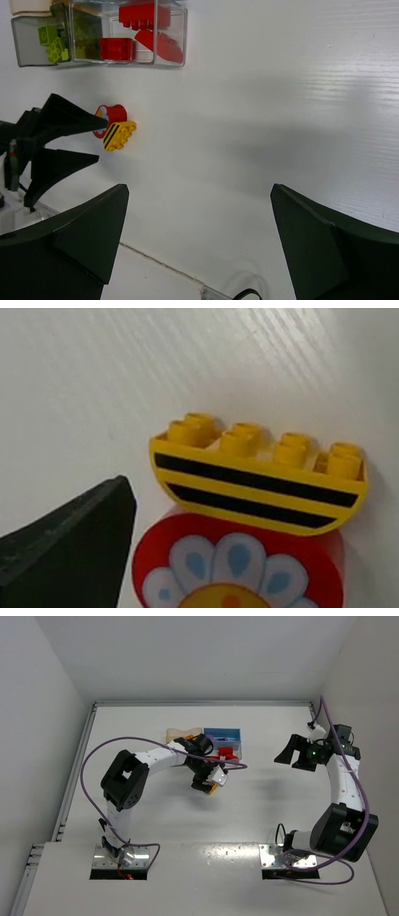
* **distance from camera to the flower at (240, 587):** 17.5 cm
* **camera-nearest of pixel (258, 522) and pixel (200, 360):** Pixel (258, 522)
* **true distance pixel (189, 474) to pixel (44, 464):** 6.9 cm
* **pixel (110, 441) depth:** 21.0 cm
